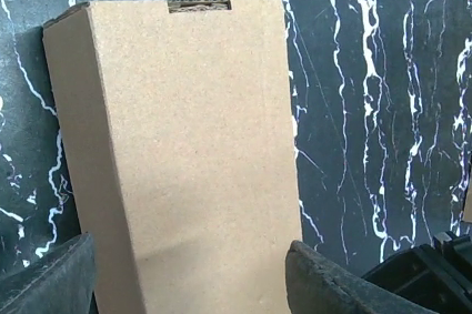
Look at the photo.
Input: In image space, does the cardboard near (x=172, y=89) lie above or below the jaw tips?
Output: Above.
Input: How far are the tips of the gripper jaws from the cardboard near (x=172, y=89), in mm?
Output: Roughly 59 mm.
